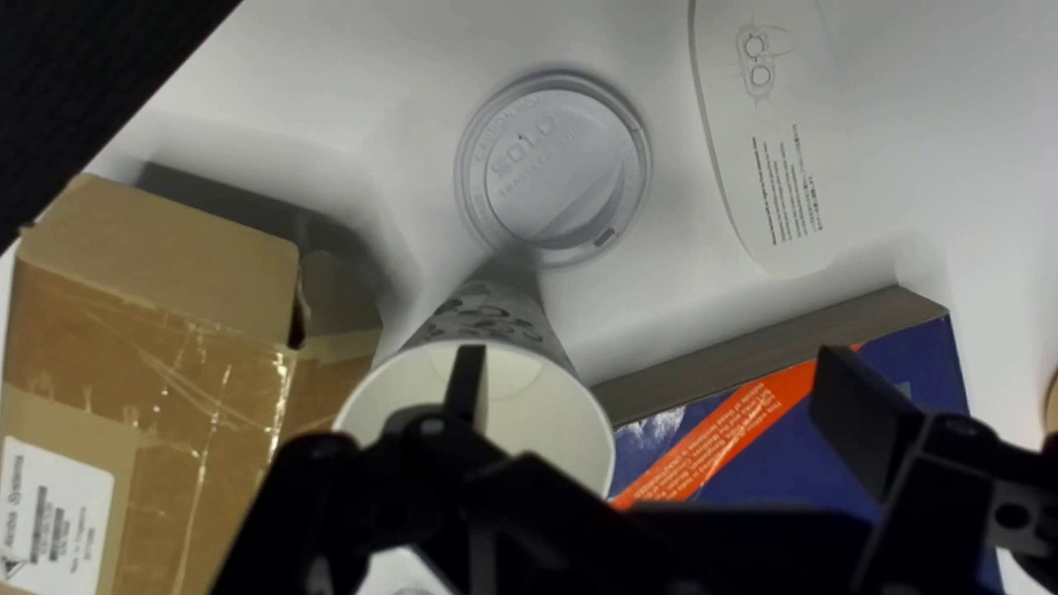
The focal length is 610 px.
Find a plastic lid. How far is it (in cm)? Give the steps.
Position in the image: (552, 159)
Endpoints: (508, 256), (595, 82)
Size in pixels = √((595 - 508)² + (256 - 82)²) = 195 px
Actual size ≈ 8.8 cm
Depth = focal length · actual size / size in pixels = 610 · 8.8 / 195 = 27.5 cm
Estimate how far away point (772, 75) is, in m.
0.272
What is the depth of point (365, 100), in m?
0.277
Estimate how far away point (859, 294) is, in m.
0.307
